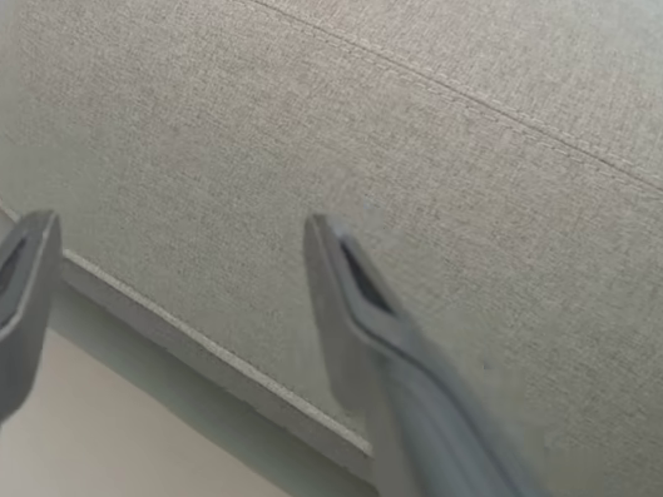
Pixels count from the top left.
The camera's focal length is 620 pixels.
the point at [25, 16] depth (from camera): 33 cm.
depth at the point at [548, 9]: 34 cm.
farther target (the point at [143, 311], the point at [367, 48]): The point at [143, 311].
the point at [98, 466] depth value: 43 cm.
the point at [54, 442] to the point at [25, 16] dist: 31 cm.
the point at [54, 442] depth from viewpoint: 43 cm.
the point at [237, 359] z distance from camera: 40 cm.
